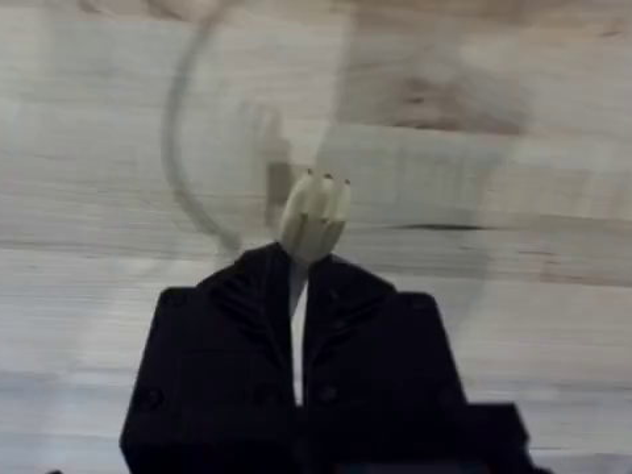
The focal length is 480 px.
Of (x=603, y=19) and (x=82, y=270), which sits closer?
(x=603, y=19)

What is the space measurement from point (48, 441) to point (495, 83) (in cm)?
37.9

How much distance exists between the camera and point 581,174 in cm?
28.9

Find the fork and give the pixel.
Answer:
[314,213]

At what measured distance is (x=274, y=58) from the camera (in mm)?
249

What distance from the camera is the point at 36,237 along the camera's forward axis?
28.1cm

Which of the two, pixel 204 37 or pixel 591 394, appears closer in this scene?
pixel 204 37

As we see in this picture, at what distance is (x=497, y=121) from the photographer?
0.272 meters

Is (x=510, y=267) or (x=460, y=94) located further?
(x=510, y=267)

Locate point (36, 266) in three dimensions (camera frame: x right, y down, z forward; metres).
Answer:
(-0.172, 0.018, 0.288)

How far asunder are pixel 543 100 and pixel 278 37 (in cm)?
14.8

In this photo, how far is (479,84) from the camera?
263 millimetres

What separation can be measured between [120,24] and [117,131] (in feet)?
0.180

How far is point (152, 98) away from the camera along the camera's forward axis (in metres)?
0.253

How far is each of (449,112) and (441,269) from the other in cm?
9.8

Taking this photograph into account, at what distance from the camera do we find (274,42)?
0.808ft

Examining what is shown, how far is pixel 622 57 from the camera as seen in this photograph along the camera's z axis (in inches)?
10.32

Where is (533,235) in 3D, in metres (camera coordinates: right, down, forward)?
(0.134, -0.001, 0.303)
